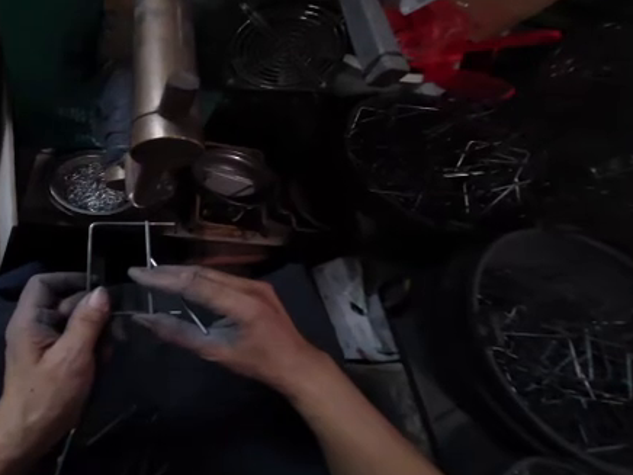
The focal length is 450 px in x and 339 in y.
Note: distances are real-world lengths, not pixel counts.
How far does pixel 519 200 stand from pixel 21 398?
0.815m

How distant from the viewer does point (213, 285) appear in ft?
1.024

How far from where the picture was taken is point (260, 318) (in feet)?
1.040

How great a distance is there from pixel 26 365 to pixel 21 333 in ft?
0.084

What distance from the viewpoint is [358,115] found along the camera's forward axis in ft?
2.714

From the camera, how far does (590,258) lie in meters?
0.884

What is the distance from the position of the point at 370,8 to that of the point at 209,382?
18.50 inches

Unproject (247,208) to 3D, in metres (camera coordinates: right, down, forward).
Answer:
(-0.134, -0.074, 0.892)

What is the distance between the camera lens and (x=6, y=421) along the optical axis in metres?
0.254

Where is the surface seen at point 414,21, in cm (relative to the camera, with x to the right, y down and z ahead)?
(17.4, -51.1, 83.3)

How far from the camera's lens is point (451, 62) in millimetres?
869

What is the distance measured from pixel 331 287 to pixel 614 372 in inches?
15.55

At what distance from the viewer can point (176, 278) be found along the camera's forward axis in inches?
12.41

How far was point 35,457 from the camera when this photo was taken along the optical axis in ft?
0.888

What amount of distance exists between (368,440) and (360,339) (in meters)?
0.518

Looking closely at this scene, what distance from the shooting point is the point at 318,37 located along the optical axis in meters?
0.532

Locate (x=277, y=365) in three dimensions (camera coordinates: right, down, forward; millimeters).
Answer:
(-30, 112, 333)
